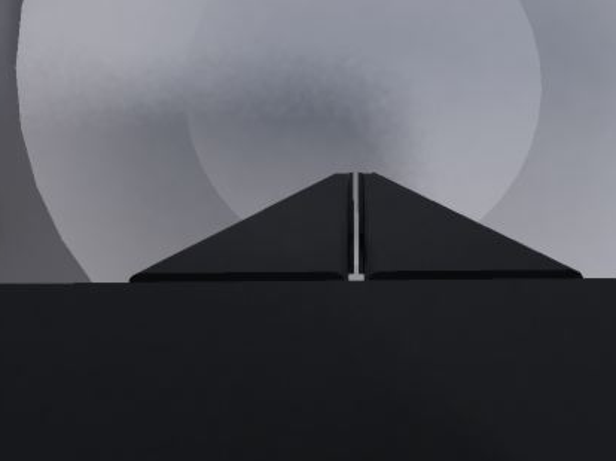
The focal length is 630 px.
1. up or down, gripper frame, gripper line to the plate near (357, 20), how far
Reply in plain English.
According to the wrist camera, the plate near (357, 20) sits relative to the claw's center line at 2.3 cm up.
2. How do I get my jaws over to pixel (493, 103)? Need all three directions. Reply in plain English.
The displacement from the fingertips to pixel (493, 103) in the end-effector frame is 3.8 cm to the right, 0.0 cm up and 4.5 cm forward.
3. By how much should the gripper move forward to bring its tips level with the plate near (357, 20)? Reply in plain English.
In the gripper's forward direction, the gap from the tips to the plate near (357, 20) measures 4.8 cm.
